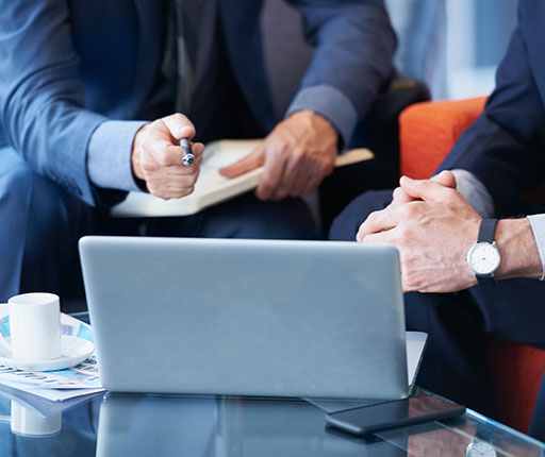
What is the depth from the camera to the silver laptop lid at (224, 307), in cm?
173.8
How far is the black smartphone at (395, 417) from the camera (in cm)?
173.6
